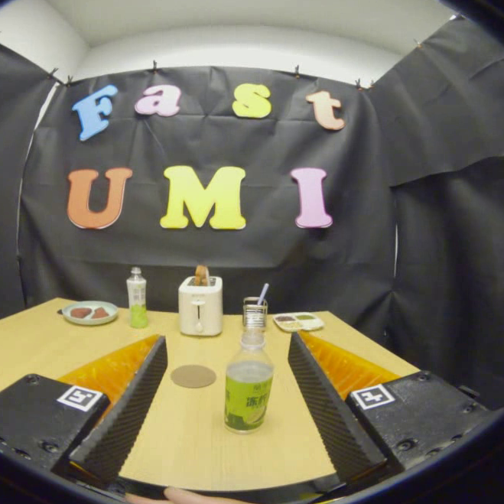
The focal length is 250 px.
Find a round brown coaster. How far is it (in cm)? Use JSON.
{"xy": [193, 376], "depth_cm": 41.6}
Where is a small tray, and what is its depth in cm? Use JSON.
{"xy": [298, 321], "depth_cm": 73.5}
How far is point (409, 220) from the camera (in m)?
0.868
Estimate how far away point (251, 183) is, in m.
0.987
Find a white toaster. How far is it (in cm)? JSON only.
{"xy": [200, 306], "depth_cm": 64.2}
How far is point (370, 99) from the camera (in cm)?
98.0
